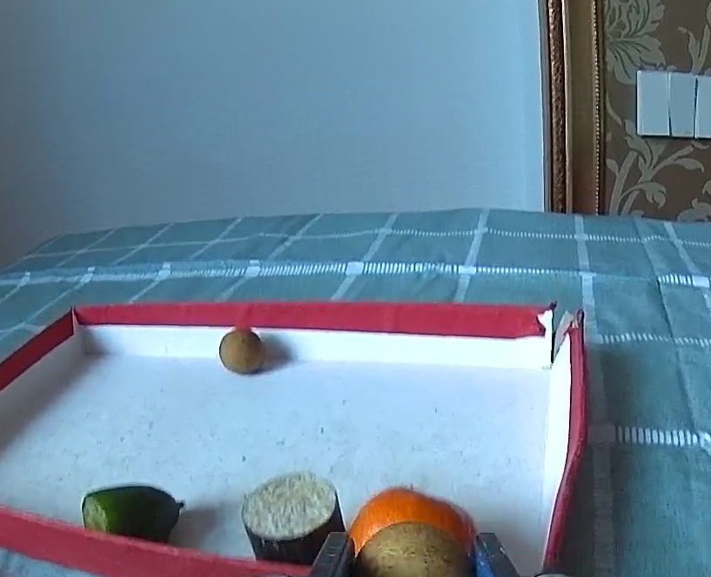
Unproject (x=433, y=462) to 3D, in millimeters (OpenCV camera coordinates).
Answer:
(34, 76, 275)

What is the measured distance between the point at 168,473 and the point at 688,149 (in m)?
0.798

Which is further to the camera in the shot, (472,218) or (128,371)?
(472,218)

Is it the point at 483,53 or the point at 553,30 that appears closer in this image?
the point at 553,30

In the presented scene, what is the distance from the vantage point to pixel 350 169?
897 mm

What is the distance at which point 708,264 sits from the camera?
0.470 meters

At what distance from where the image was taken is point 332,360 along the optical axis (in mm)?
366

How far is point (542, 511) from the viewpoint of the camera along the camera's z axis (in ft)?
0.780

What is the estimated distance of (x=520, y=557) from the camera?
0.216 m

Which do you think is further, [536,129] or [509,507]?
[536,129]

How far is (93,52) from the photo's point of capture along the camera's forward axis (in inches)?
33.40

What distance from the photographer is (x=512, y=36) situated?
2.682 ft

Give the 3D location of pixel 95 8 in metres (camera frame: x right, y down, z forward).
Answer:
(-0.375, -0.414, 0.825)

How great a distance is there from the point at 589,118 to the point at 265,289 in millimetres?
516

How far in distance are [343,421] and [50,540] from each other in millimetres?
150

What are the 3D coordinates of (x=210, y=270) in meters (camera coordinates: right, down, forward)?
(-0.126, -0.017, 0.557)

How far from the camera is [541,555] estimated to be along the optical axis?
8.49 inches

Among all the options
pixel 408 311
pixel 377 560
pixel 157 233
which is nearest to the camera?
pixel 377 560

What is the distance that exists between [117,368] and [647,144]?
0.717 m

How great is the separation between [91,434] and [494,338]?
223 mm

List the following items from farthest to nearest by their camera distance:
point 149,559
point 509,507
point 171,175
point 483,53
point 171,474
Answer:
point 171,175
point 483,53
point 171,474
point 509,507
point 149,559

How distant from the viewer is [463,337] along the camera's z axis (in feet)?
1.137

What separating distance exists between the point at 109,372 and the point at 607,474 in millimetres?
296
